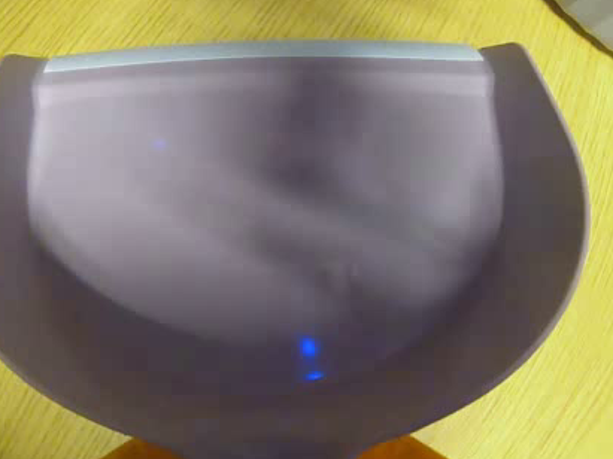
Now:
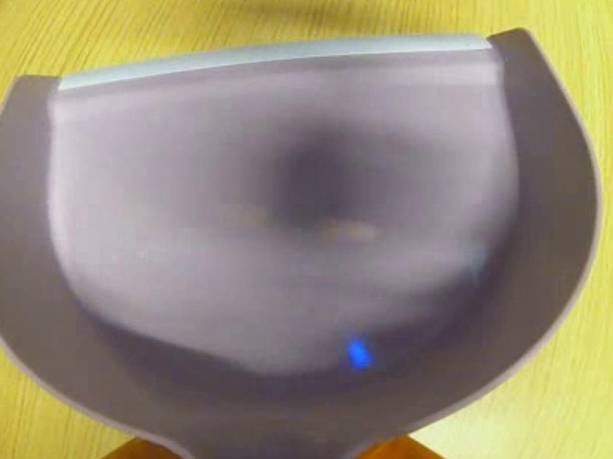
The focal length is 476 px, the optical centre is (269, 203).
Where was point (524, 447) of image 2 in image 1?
hidden
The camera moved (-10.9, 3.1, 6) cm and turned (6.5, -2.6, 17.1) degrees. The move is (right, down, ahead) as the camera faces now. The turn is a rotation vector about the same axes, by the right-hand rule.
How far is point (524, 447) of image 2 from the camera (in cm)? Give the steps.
Match in image 1: hidden, so can't triangulate
Depth ~ 17.2 cm
